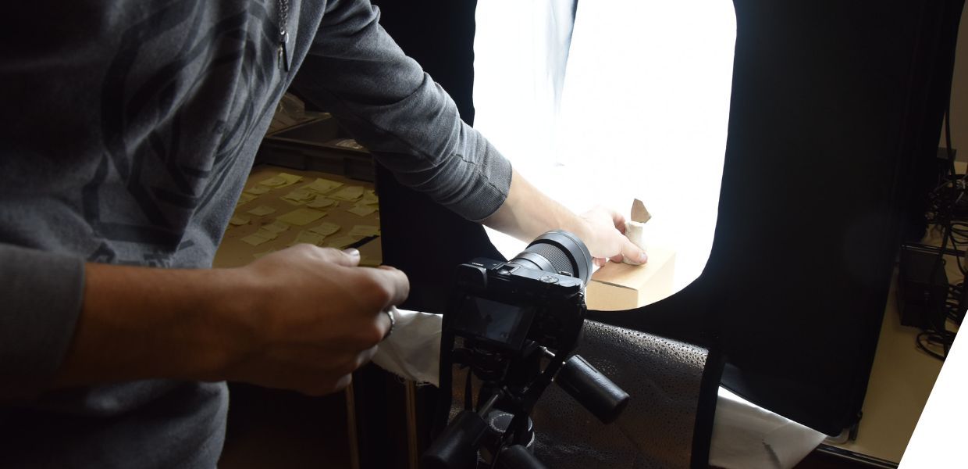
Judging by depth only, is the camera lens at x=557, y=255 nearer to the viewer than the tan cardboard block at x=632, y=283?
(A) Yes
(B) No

A

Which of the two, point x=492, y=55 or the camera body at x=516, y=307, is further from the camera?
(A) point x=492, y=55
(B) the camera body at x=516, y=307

A

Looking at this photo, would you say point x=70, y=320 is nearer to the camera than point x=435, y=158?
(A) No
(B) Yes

B

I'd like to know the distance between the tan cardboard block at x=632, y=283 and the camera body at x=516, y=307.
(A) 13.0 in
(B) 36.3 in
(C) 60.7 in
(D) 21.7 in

A

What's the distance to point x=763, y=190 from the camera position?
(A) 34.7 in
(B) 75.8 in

A

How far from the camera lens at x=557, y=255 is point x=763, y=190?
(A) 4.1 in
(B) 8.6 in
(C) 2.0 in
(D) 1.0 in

B

